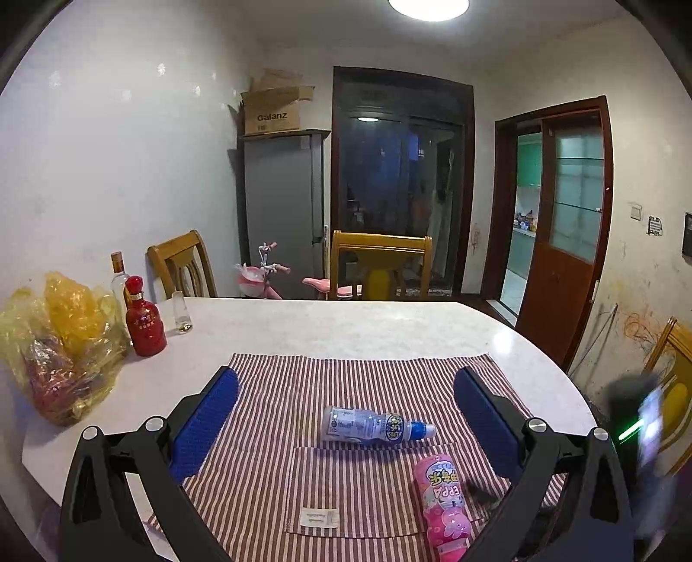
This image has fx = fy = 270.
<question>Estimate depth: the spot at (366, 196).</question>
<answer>2653 millimetres, roughly.</answer>
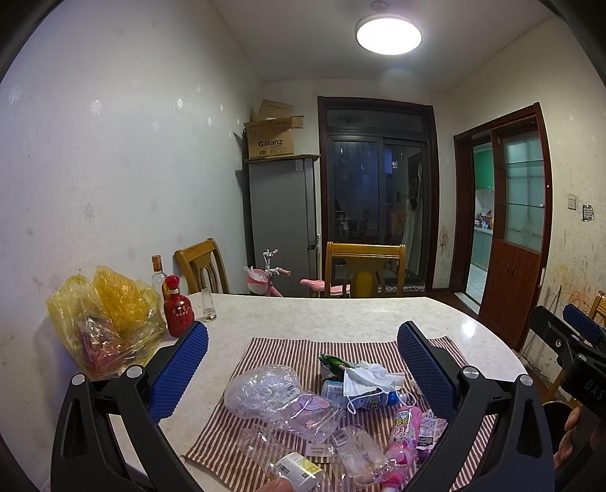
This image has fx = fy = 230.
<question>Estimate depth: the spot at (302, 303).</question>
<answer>913 millimetres, roughly.</answer>
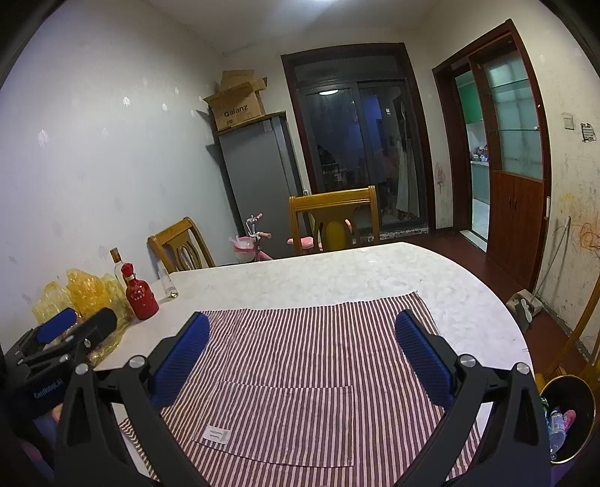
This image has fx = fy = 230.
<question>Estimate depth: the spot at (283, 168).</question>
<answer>1836 millimetres, roughly.</answer>
